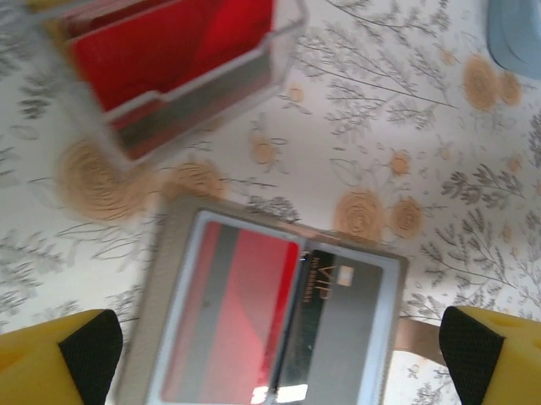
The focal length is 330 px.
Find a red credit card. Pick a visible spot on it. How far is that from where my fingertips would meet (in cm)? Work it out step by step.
Where the fingertips would meet: at (279, 323), depth: about 9.4 cm
Red credit card: at (222, 358), depth: about 16.2 cm
Forward = object depth - fingertip depth = 16.2 - 9.4 = 6.8 cm
Right of the fingertips: about -2.7 cm
Down from the fingertips: about 4.2 cm
Straight-line distance = sqrt(forward^2 + right^2 + down^2) = sqrt(6.8^2 + (-2.7)^2 + 4.2^2) = 8.4 cm
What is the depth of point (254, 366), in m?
0.17
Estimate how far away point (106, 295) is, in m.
0.15
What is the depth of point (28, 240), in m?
0.14
